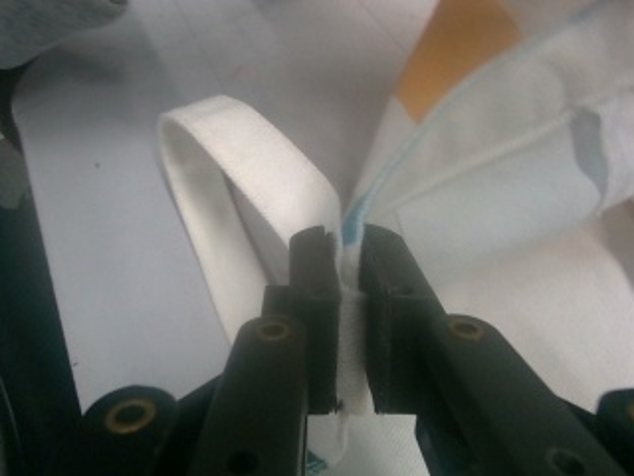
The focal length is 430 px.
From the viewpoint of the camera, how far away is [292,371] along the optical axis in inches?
2.41

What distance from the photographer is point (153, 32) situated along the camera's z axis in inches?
9.61

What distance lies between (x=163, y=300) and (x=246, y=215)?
50mm

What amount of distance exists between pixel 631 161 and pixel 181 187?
0.527ft

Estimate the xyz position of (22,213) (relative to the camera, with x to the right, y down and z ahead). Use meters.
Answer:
(-0.231, -0.020, 0.329)

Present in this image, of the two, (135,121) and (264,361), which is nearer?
(264,361)

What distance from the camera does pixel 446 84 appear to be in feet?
0.463

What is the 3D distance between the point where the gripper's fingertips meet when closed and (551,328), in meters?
0.098

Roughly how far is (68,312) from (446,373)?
0.565 ft

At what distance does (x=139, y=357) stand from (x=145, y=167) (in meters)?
0.091

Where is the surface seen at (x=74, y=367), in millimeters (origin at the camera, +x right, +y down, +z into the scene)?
(-98, 52, 170)

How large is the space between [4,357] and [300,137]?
215mm

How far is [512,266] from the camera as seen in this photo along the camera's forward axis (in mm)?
170

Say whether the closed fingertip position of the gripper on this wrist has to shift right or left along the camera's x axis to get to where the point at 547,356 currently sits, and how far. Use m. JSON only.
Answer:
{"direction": "right", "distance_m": 0.078}

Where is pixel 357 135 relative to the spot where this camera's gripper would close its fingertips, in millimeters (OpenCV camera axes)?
(13, -54, 90)

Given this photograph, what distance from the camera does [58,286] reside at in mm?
185

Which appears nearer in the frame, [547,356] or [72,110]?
[547,356]

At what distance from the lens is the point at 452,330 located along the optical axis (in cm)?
6.8

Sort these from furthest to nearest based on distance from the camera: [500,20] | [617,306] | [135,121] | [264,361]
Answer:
[135,121] > [617,306] > [500,20] > [264,361]

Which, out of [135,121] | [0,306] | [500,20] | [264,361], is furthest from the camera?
[0,306]

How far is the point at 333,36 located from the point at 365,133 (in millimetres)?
67

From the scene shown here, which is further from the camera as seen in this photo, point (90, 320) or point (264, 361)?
point (90, 320)

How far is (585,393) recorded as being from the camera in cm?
15.1

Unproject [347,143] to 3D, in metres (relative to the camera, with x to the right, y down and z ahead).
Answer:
(0.014, -0.044, 0.202)

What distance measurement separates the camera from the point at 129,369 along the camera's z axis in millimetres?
168

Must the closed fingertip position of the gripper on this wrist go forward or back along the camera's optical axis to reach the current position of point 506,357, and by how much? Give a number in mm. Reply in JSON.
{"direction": "back", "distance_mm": 50}

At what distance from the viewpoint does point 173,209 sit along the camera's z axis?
0.642 feet
